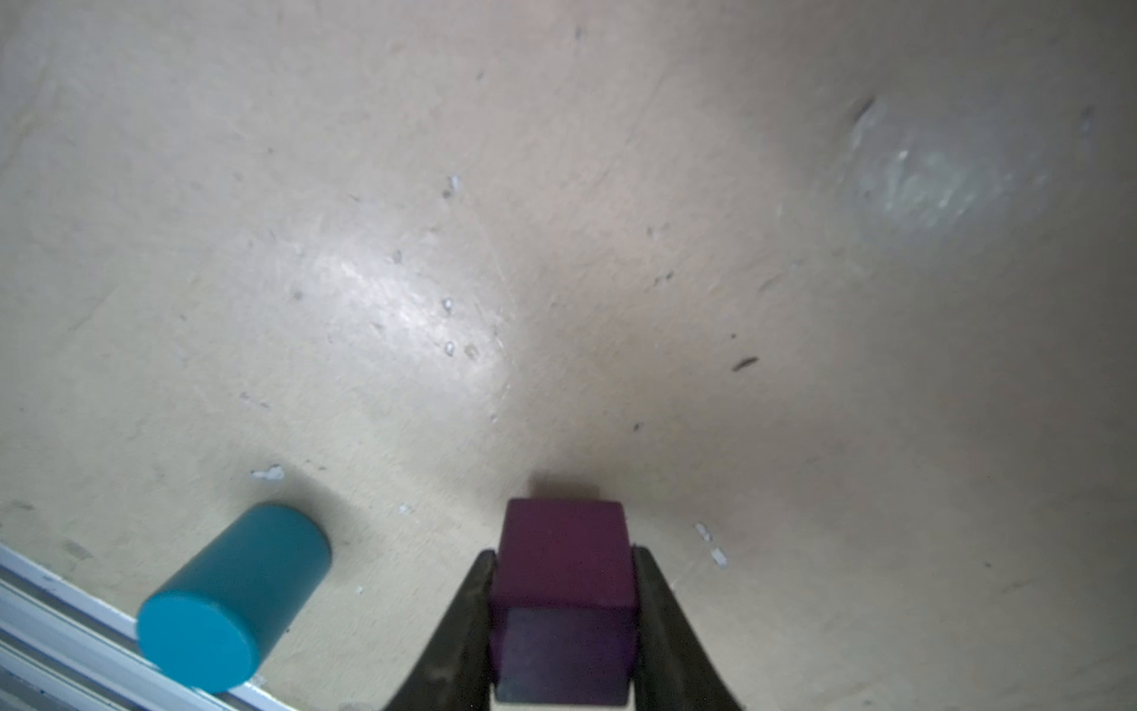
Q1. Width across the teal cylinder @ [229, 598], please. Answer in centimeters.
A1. 2.9cm, roughly.

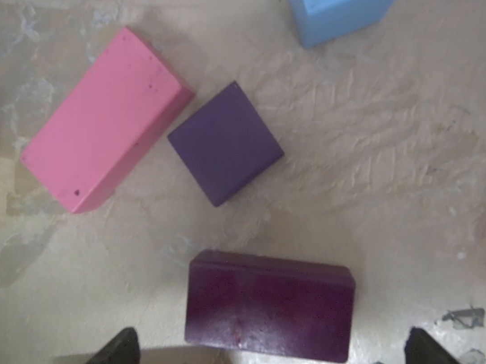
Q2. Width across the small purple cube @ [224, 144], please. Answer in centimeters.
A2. 3.1cm, roughly.

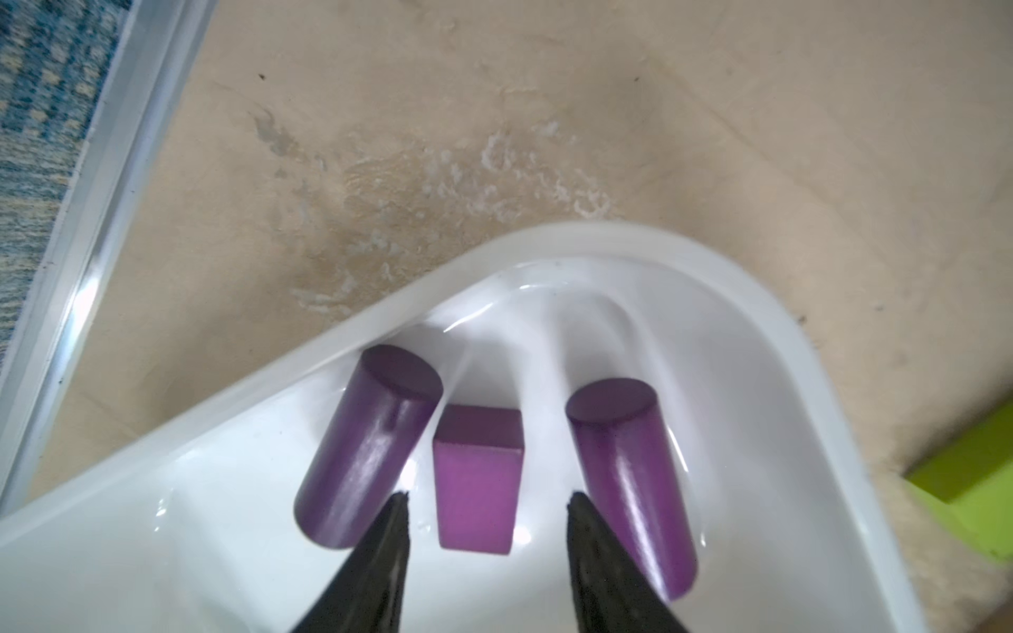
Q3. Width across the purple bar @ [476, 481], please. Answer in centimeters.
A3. 2.8cm, roughly.

